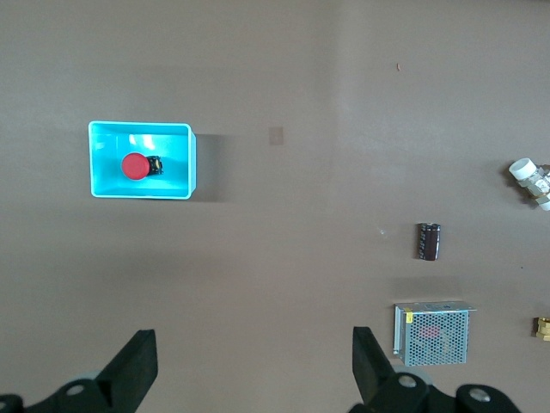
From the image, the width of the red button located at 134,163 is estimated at 3.7 centimetres.
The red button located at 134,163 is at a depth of 46.5 centimetres.
